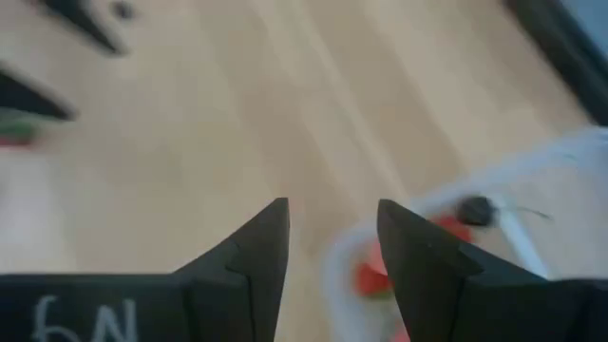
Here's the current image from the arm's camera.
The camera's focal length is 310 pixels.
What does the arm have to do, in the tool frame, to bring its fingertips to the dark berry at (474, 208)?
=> Right: 10.7 cm / down: 4.3 cm / forward: 9.3 cm
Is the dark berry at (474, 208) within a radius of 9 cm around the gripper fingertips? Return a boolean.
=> False
